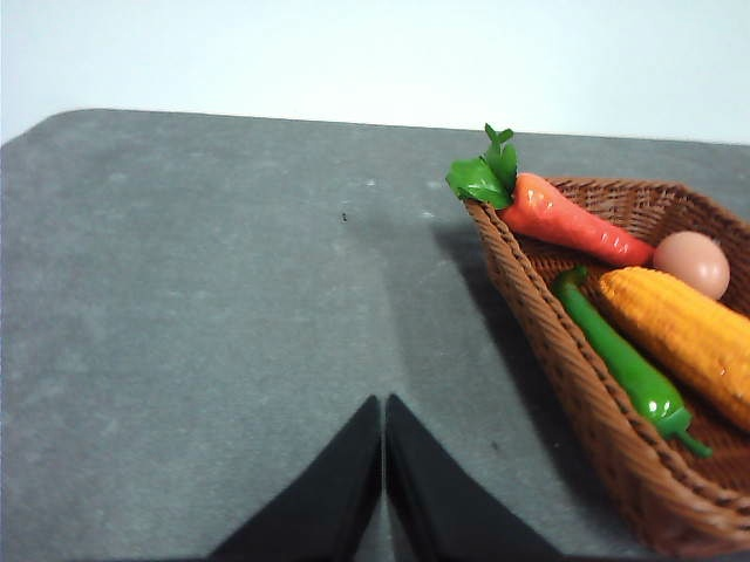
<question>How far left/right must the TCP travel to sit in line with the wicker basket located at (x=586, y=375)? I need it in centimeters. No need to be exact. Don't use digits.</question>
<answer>right by eight centimetres</answer>
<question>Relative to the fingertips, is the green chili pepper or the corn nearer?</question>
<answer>the green chili pepper</answer>
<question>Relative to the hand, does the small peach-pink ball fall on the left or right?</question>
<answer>right</answer>
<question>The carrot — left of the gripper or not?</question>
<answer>no</answer>
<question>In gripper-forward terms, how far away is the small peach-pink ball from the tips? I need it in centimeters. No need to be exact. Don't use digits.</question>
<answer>twenty-three centimetres</answer>
